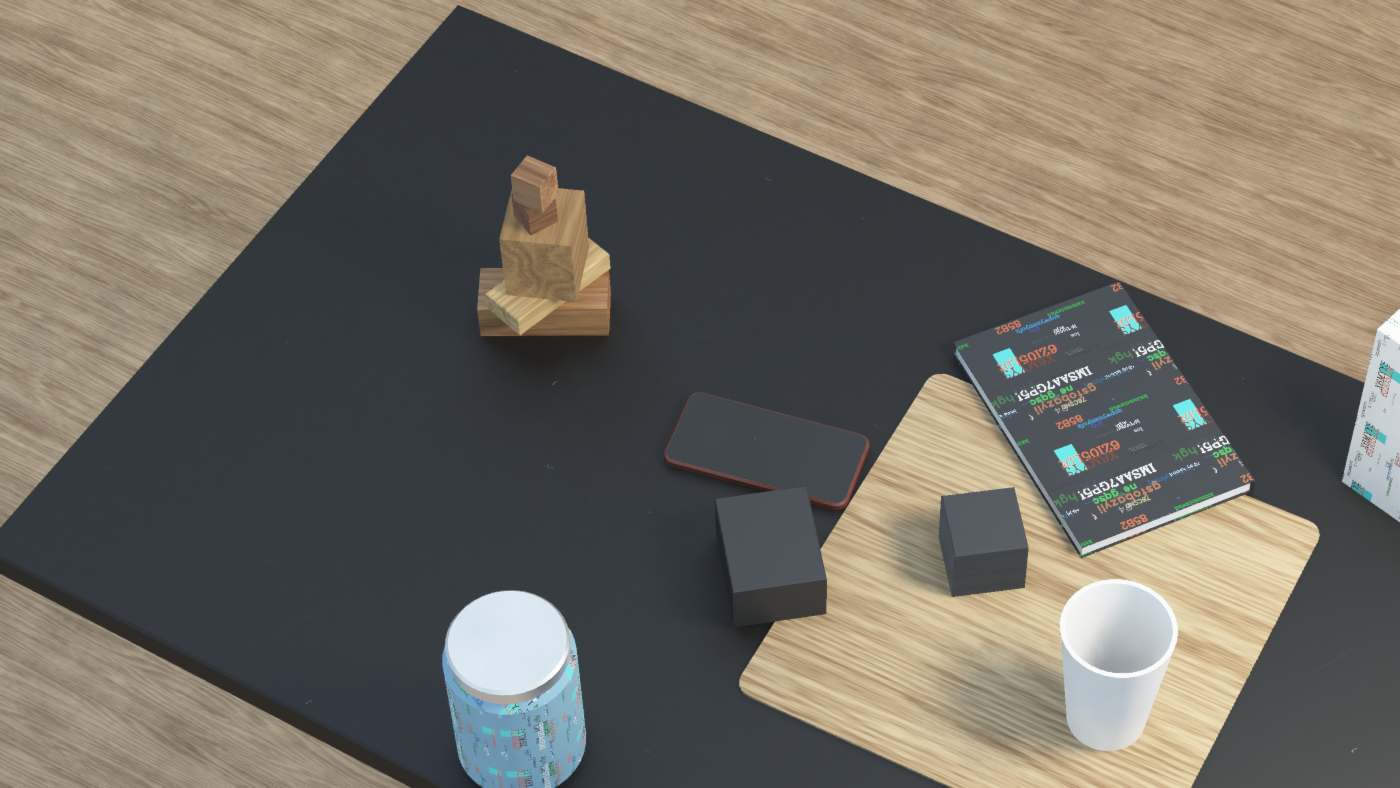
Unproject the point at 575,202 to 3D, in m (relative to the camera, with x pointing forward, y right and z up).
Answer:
(2.263, -0.091, 0.141)

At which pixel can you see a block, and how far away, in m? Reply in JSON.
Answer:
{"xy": [534, 184], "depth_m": 2.205}

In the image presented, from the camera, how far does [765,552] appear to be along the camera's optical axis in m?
2.150

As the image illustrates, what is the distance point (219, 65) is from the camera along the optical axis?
3.425 metres

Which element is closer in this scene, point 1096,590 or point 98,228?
point 1096,590

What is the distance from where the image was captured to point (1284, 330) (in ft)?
10.349

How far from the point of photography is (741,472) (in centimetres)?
224.1

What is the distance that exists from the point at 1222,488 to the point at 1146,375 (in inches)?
4.45

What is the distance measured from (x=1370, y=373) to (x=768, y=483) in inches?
17.10

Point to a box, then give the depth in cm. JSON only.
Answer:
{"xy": [770, 556], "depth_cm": 214.8}

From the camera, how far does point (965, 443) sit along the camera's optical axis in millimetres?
2259

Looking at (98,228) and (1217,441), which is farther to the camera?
(98,228)

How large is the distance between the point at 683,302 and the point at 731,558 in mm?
276

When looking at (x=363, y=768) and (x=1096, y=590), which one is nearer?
(x=1096, y=590)

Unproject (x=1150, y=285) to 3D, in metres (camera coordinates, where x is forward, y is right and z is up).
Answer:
(3.195, 0.467, 0.113)

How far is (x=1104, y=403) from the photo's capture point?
7.417ft

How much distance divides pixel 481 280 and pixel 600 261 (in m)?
0.092

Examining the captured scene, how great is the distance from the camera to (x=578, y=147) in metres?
2.450

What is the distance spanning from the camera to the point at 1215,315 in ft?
10.396
